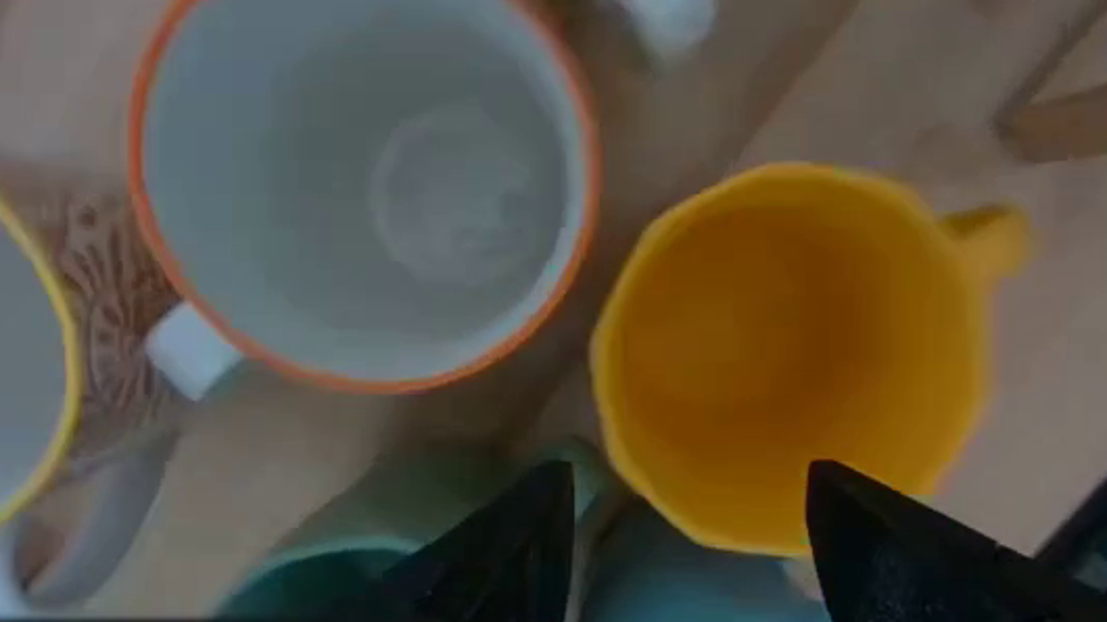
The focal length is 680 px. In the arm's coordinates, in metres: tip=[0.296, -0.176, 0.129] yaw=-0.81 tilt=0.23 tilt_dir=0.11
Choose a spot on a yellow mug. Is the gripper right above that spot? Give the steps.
Yellow mug: at (788, 341)
Spot straight below the gripper: (615, 366)
Offset right in the picture ≈ 0.056 m
Offset up in the picture ≈ 0.010 m
Picture right, in the arm's axes = (cos(yaw), sin(yaw)) = (cos(-0.81), sin(-0.81)) = (0.689, -0.724)
Picture up, in the arm's axes = (-sin(yaw), cos(yaw)) = (0.724, 0.689)
Move = offset right * picture right + offset up * picture up = 0.056 * (0.689, -0.724) + 0.010 * (0.724, 0.689) = (0.046, -0.034) m
Target = tip + move = (0.296, -0.176) + (0.046, -0.034) = (0.342, -0.210) m
Length of the move = sqrt(0.046^2 + (-0.034)^2) = 0.057 m
Lined up (within 0.02 m)? 0.057 >= 0.02, so no
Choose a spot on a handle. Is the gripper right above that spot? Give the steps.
Handle: at (189, 349)
Spot straight below the gripper: (615, 366)
Offset right in the picture ≈ -0.099 m
Offset up in the picture ≈ 0.019 m
Picture right, in the arm's axes = (cos(yaw), sin(yaw)) = (cos(-0.81), sin(-0.81)) = (0.689, -0.724)
Picture up, in the arm's axes = (-sin(yaw), cos(yaw)) = (0.724, 0.689)
Move = offset right * picture right + offset up * picture up = -0.099 * (0.689, -0.724) + 0.019 * (0.724, 0.689) = (-0.054, 0.085) m
Target = tip + move = (0.296, -0.176) + (-0.054, 0.085) = (0.242, -0.091) m
Length of the move = sqrt((-0.054)^2 + 0.085^2) = 0.101 m
Lined up (within 0.02 m)? 0.101 >= 0.02, so no
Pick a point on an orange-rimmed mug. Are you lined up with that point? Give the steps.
Orange-rimmed mug: at (366, 159)
Spot straight below the gripper: (615, 366)
Offset right in the picture ≈ -0.077 m
Offset up in the picture ≈ 0.068 m
Picture right, in the arm's axes = (cos(yaw), sin(yaw)) = (cos(-0.81), sin(-0.81)) = (0.689, -0.724)
Picture up, in the arm's axes = (-sin(yaw), cos(yaw)) = (0.724, 0.689)
Move = offset right * picture right + offset up * picture up = -0.077 * (0.689, -0.724) + 0.068 * (0.724, 0.689) = (-0.004, 0.103) m
Target = tip + move = (0.296, -0.176) + (-0.004, 0.103) = (0.292, -0.073) m
Length of the move = sqrt((-0.004)^2 + 0.103^2) = 0.103 m
Lined up (within 0.02 m)? 0.103 >= 0.02, so no
